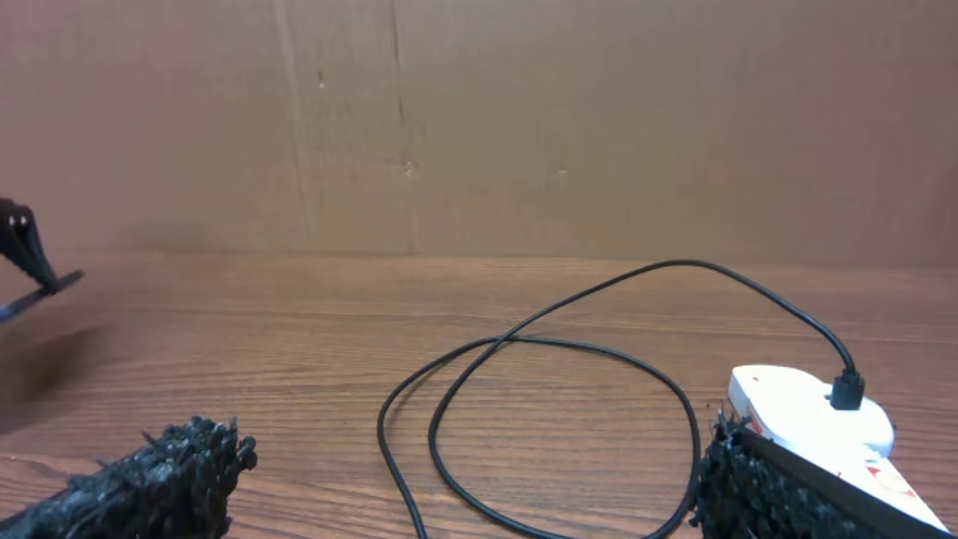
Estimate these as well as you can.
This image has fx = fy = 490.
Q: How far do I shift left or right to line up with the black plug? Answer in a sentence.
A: With respect to the gripper tips, the lateral displacement of the black plug is 21.3 centimetres right.
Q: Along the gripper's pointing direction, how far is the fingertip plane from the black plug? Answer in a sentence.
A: Only counting the approach direction, the black plug is forward of the fingertip plane by 15.2 centimetres.
